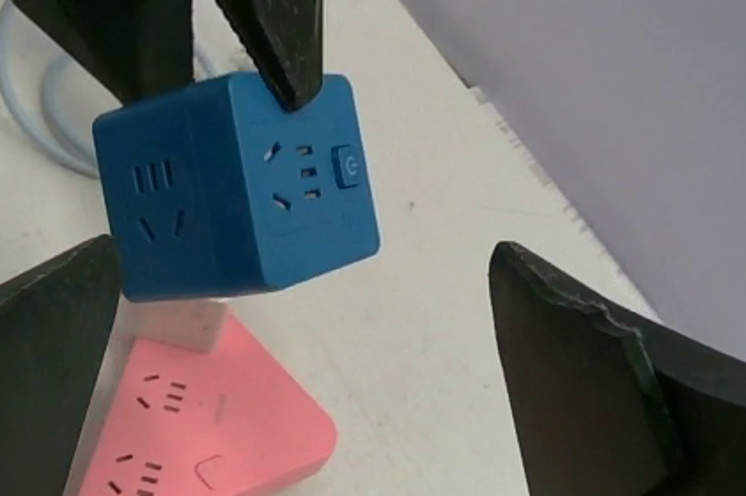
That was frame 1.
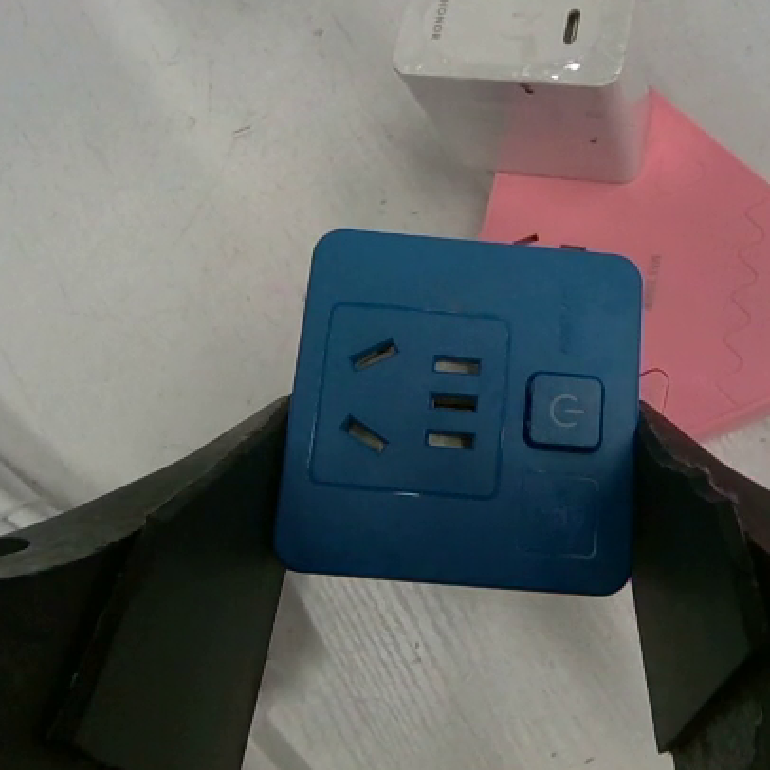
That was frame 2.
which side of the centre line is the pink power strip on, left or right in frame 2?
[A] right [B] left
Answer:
A
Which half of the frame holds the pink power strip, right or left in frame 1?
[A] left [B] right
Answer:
A
